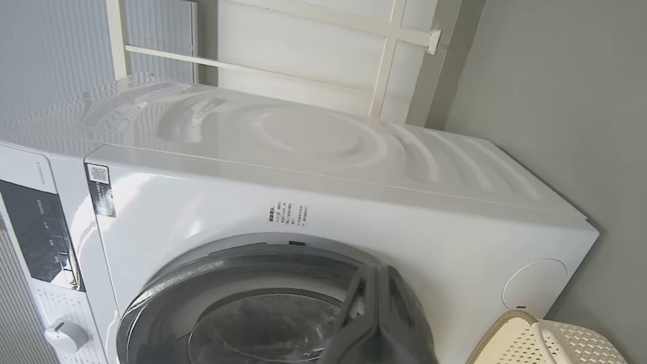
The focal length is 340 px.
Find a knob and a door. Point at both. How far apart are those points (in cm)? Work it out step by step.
Knob: at (65, 335), depth ≈ 47.3 cm
Door: at (158, 359), depth ≈ 48.7 cm
Gap across the image ≈ 13.3 cm
Depth gap = 48.7 - 47.3 = 1.4 cm
Distance = √(gap across the image² + depth gap²) = √(13.3² + 1.4²) = 13.4 cm
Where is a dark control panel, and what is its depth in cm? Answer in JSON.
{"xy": [34, 230], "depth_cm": 40.2}
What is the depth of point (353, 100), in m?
1.151
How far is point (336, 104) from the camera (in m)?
1.151
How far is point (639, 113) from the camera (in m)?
0.464
